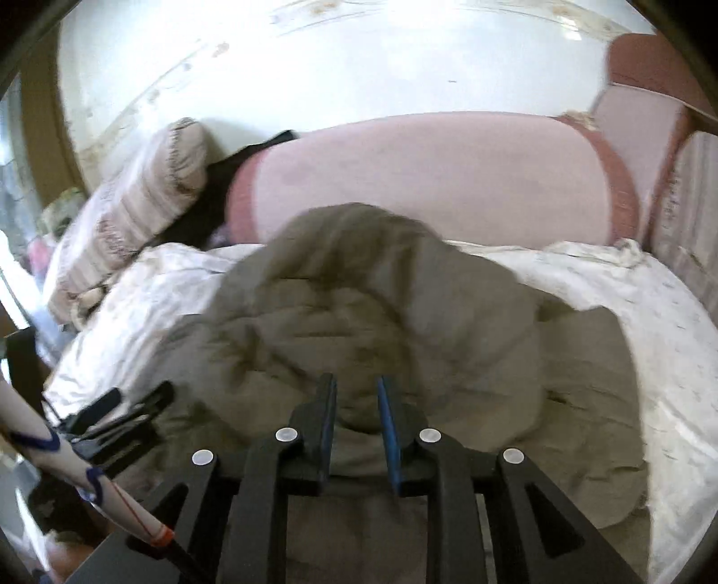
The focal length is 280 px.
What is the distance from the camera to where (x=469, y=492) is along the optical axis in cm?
5.1

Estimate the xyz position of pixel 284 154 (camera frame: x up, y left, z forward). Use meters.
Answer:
(0.279, 0.127, 0.429)

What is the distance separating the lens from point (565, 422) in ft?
0.43

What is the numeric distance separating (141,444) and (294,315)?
138 millimetres

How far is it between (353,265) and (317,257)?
1.15 inches

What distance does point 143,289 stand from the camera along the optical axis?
0.49 meters

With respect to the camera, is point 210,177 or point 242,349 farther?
point 210,177

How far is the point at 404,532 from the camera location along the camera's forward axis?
0.378 ft

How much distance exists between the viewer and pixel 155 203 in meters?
0.45

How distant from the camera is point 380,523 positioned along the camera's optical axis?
0.12m

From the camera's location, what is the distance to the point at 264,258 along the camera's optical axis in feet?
0.72

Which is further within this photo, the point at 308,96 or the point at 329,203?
the point at 308,96

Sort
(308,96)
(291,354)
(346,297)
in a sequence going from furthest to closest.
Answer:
1. (308,96)
2. (346,297)
3. (291,354)

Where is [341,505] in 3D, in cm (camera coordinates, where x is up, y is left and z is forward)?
(-11.6, 0.8, 13.4)

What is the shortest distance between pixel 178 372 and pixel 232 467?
19.5 centimetres

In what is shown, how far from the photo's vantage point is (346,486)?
0.14 metres

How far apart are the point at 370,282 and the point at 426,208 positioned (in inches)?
9.02

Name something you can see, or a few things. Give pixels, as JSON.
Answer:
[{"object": "sleeve", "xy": [67, 472]}]
